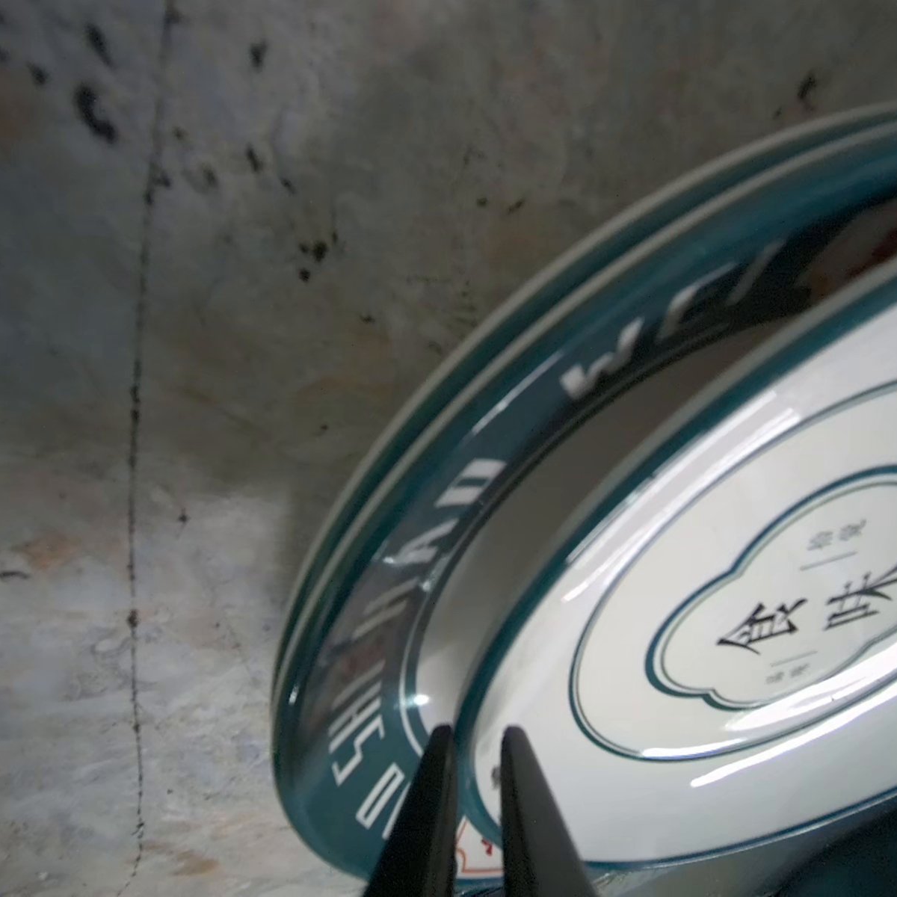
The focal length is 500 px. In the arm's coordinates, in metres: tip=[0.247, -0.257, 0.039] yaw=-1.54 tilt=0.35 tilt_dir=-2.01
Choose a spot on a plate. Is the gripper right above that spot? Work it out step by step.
Plate: pixel (750, 661)
Going straight down, the gripper lands at: (466, 733)
Error right in the picture ≈ 0.082 m
Error up in the picture ≈ -0.025 m, ignoring height (the point only appears above the landing spot because of the viewpoint)
Picture right, in the arm's axes = (cos(yaw), sin(yaw)) = (cos(-1.54), sin(-1.54)) = (0.031, -1.000)
Picture up, in the arm's axes = (-sin(yaw), cos(yaw)) = (1.000, 0.031)
Move = error right * picture right + error up * picture up = 0.082 * (0.031, -1.000) + (-0.025) * (1.000, 0.031) = (-0.022, -0.083) m
New position = tip + move = (0.247, -0.257) + (-0.022, -0.083) = (0.225, -0.340) m
Distance to move = sqrt((-0.022)^2 + (-0.083)^2) = 0.086 m
Lined up (within 0.02 m)? 0.086 >= 0.02, so no
